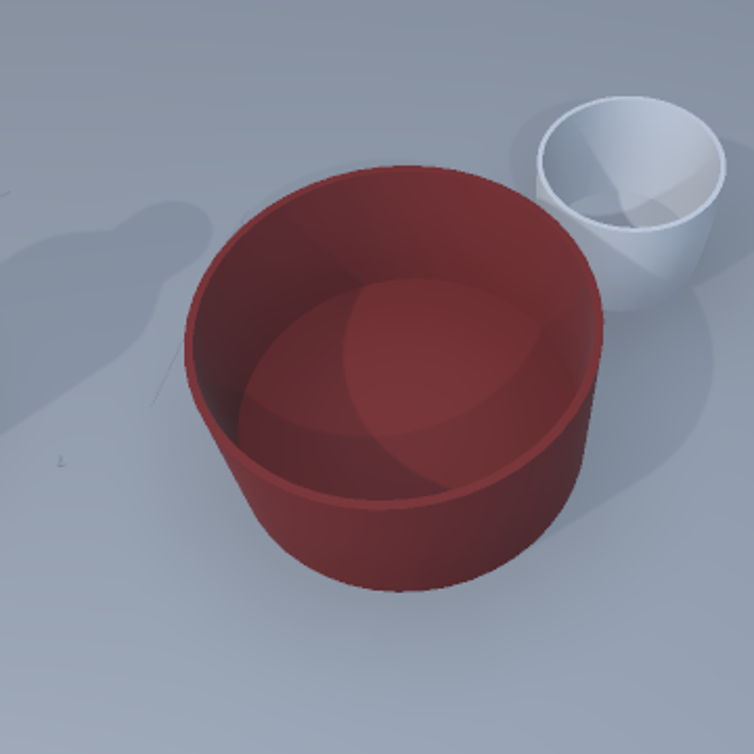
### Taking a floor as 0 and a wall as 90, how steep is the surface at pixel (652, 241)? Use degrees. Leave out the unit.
89

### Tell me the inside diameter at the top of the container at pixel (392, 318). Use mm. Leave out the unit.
105

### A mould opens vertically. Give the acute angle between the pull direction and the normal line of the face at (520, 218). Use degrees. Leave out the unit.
88

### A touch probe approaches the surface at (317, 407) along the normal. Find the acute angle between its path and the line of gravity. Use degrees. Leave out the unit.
0

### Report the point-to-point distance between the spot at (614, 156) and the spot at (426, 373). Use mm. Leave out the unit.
102

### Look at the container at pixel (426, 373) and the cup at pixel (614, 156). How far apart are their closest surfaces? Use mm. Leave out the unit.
13

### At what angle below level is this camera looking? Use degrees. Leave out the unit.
57

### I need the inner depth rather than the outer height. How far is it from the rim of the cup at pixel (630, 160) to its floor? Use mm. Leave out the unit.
40

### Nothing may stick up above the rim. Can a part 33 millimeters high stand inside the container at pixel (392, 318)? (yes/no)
Yes

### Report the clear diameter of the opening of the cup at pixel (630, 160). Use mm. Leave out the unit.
54

